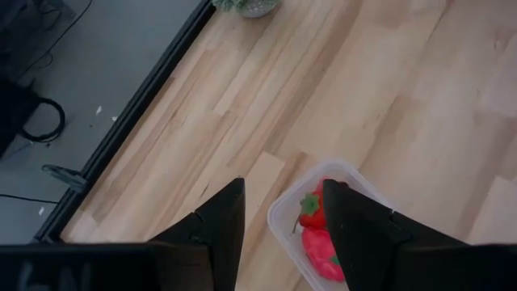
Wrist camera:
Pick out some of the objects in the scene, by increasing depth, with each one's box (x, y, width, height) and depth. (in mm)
1. pink toy strawberry: [301, 228, 44, 53]; 294 mm
2. clear plastic container: [267, 160, 124, 131]; 354 mm

